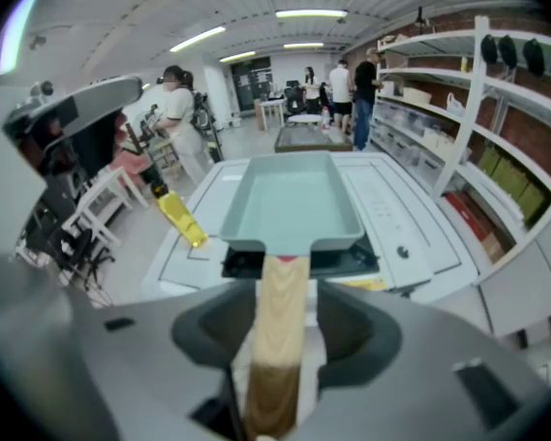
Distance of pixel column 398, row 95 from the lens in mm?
Approximately 1272 mm.

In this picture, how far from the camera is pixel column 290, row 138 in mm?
Approximately 1157 mm.

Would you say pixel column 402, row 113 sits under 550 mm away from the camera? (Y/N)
N.

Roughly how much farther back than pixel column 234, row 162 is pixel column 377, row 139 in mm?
Approximately 1546 mm.

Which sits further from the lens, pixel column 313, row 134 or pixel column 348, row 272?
Pixel column 313, row 134.

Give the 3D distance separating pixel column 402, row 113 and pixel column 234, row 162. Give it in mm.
Approximately 2436 mm.

